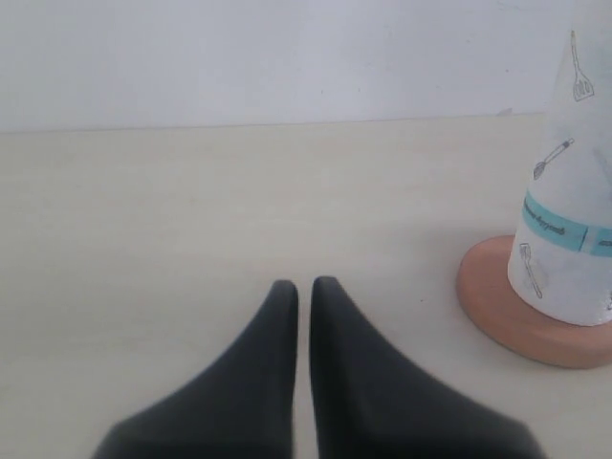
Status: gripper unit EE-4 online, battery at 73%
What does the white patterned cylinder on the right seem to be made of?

Paper

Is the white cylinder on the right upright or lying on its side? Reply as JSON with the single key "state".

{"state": "upright"}

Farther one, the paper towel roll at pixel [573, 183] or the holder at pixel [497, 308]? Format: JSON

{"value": "holder"}

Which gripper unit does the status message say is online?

EE-4

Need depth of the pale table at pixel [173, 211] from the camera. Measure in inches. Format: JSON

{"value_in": 18.6}

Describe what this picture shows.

A paper towel roll printed with utensils stands on a round brown base at the right of a mostly empty pale table, with two dark gripper fingers in the foreground.

